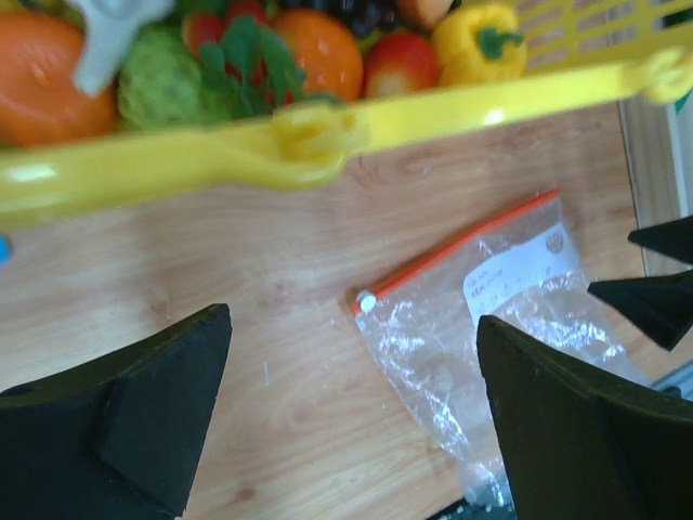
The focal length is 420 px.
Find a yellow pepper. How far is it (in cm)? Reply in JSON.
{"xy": [480, 46], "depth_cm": 32.3}
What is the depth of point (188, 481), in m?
0.116
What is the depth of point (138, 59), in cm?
23.0
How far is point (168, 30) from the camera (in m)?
0.238
